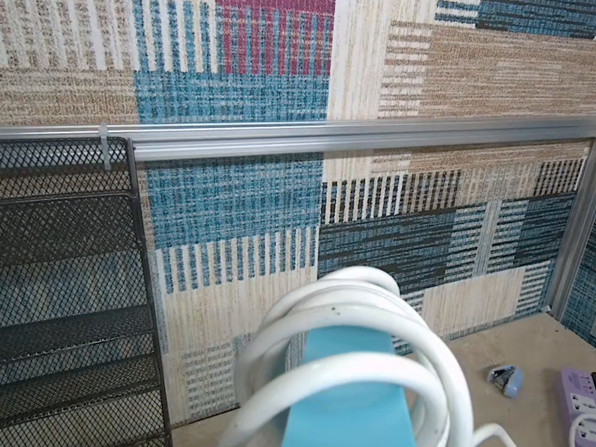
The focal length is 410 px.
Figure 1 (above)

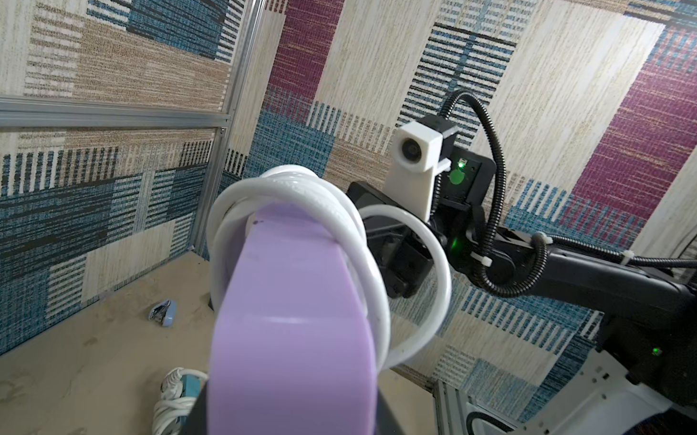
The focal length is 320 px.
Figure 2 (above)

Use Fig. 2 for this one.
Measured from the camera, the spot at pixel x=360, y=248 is 11.6 centimeters away.
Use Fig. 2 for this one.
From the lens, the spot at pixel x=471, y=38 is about 67.3 centimeters away.
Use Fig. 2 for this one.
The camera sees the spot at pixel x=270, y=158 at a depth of 81.5 centimeters.
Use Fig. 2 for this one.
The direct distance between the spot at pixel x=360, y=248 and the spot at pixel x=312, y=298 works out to 4.0 centimeters.
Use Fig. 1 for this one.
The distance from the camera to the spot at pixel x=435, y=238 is 65.1 centimeters.
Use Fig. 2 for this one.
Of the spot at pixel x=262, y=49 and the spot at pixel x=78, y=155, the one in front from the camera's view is the spot at pixel x=78, y=155.
